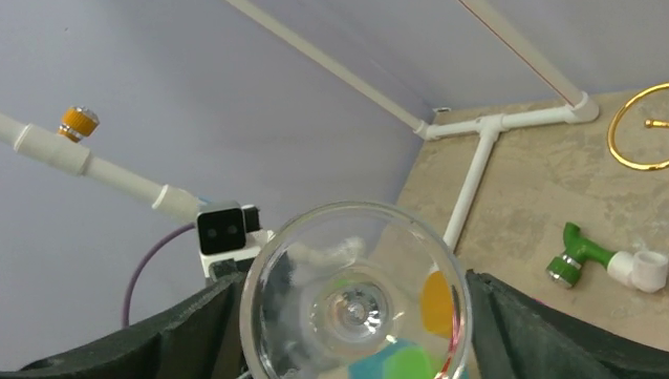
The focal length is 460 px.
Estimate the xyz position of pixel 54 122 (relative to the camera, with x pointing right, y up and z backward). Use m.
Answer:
(-0.455, 0.110, -0.761)

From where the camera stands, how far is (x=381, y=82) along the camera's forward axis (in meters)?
0.991

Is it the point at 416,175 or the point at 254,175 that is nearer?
the point at 254,175

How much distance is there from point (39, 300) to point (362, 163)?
0.635 metres

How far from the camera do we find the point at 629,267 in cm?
50.8

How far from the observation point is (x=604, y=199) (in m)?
0.610

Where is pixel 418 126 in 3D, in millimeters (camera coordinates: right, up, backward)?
(189, 141, -1004)

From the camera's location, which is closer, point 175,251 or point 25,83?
point 25,83

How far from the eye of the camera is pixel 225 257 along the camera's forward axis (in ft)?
1.375

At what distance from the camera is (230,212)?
41.9 centimetres

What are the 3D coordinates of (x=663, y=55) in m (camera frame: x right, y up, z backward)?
(0.439, 0.179, -0.571)

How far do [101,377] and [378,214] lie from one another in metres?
0.095

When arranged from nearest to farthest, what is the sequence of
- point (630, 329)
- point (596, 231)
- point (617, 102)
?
point (630, 329), point (596, 231), point (617, 102)

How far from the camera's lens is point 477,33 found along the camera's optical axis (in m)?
0.730

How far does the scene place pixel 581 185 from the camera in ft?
2.139

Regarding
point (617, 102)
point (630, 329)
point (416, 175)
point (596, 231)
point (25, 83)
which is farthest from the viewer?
point (416, 175)

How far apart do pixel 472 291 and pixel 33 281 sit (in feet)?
2.737

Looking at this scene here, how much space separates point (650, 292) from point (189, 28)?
2.683 ft

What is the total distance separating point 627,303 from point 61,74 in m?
0.892

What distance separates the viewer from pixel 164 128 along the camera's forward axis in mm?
830

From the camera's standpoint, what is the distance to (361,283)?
5.73 inches

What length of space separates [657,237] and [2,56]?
969 mm

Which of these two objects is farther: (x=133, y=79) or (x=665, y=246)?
(x=133, y=79)
